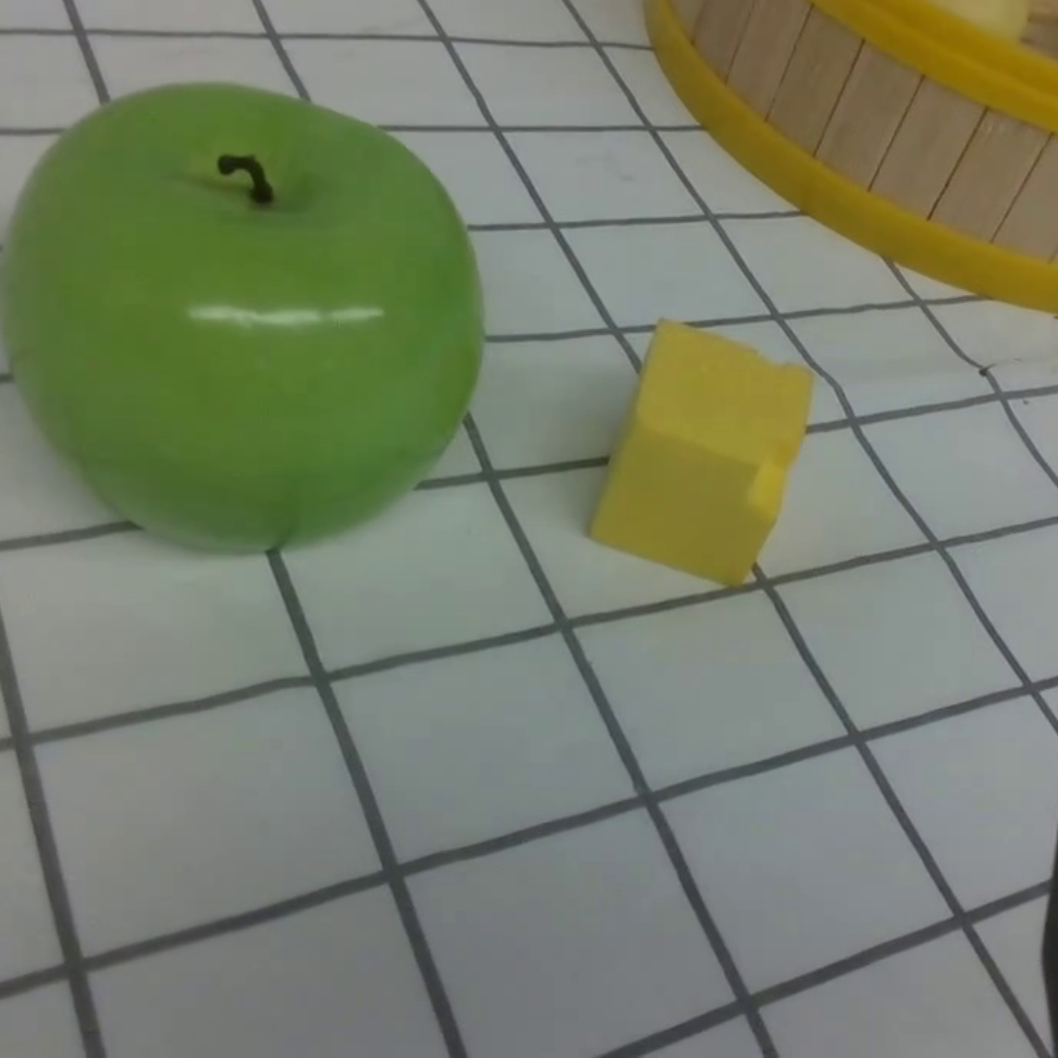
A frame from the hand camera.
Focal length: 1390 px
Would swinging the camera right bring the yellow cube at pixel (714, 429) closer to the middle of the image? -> Yes.
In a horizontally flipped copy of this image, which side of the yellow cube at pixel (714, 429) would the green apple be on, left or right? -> Right.
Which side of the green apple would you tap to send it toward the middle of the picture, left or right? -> Left.
